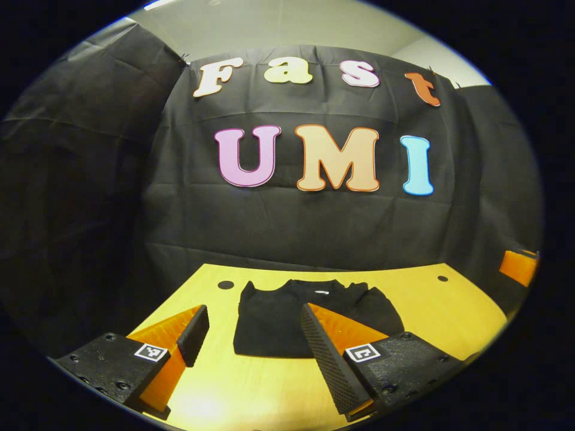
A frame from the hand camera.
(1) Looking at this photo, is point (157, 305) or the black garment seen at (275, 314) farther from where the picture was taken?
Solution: Point (157, 305).
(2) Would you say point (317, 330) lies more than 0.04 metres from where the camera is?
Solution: Yes.
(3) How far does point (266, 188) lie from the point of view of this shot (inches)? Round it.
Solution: 29 inches.
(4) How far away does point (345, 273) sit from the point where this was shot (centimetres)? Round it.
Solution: 63 centimetres.
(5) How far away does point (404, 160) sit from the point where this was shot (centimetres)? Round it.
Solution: 65 centimetres.
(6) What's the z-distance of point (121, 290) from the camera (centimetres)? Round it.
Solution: 50 centimetres.
